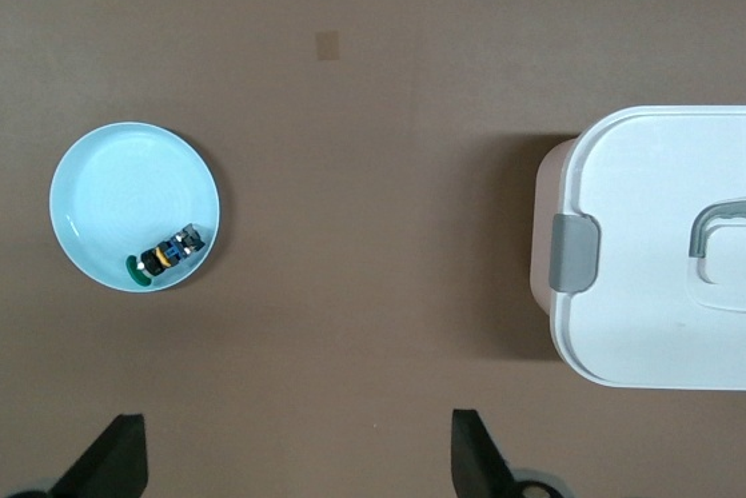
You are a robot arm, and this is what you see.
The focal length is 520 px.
Quick check: width of the light blue plate? -> 186mm
How far into the scene is the light blue plate, counting from the camera? -> 571mm
